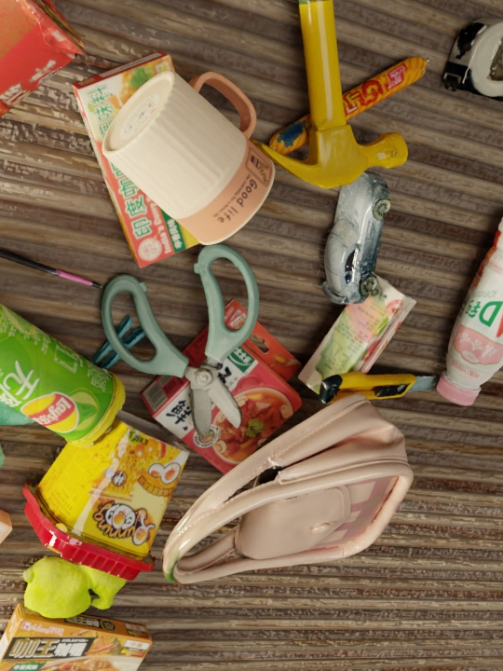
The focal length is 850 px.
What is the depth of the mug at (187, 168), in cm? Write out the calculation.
Endpoints: (135, 92), (261, 207)
Actual size ≈ 12.8 cm
Size in pixels = √((261 - 135)² + (207 - 92)²) = 171 px
Distance = focal length × actual size / size in pixels = 850 × 12.8 / 171 = 63.6 cm
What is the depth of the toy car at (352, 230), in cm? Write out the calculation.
Endpoints: (365, 172), (344, 305)
Actual size ≈ 12.0 cm
Size in pixels = √((365 - 344)² + (305 - 172)²) = 135 px
Distance = focal length × actual size / size in pixels = 850 × 12.0 / 135 = 75.6 cm
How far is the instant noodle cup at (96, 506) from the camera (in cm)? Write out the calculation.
Endpoints: (125, 412), (77, 563)
Actual size ≈ 14.2 cm
Size in pixels = √((125 - 77)² + (563 - 412)²) = 158 px
Distance = focal length × actual size / size in pixels = 850 × 14.2 / 158 = 76.4 cm
